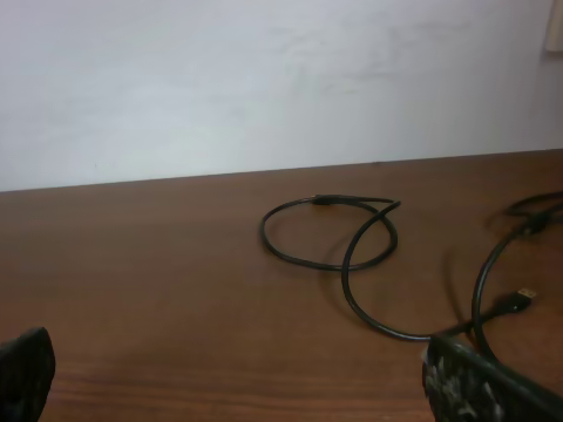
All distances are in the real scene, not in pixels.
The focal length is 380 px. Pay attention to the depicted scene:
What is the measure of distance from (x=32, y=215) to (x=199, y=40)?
37.4 centimetres

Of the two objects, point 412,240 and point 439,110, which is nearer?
point 412,240

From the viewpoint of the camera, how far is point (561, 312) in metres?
0.329

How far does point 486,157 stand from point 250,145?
0.358 metres

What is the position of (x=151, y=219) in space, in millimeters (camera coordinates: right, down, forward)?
(-182, 12, 518)

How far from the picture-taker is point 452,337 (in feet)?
1.019

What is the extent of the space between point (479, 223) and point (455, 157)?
0.197m

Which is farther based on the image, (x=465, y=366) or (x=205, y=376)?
(x=205, y=376)

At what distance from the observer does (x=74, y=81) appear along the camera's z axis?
563mm

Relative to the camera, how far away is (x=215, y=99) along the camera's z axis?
57.6cm

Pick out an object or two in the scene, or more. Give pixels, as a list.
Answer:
- looped cord [346, 272]

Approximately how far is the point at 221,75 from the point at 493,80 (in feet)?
1.258

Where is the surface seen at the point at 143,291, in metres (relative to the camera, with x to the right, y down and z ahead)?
(-0.144, 0.084, 0.384)

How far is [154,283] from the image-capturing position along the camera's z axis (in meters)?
0.395

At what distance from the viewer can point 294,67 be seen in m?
0.552

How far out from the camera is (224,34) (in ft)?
1.741

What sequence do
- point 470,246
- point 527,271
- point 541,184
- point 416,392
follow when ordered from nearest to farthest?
point 416,392 → point 527,271 → point 470,246 → point 541,184

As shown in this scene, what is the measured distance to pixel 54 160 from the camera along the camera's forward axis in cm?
63.0
